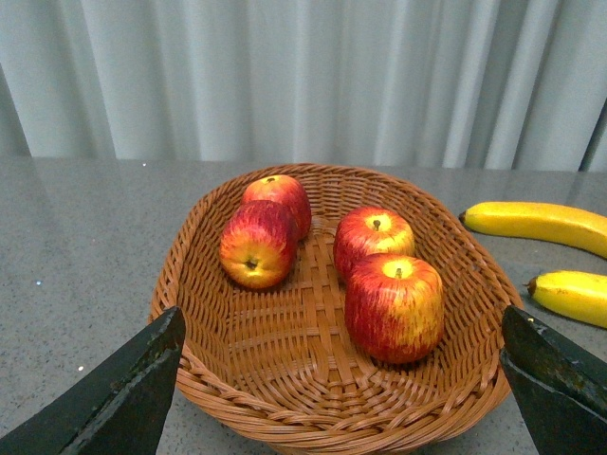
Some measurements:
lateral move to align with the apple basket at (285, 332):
23 mm left
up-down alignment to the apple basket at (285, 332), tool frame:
140 mm down
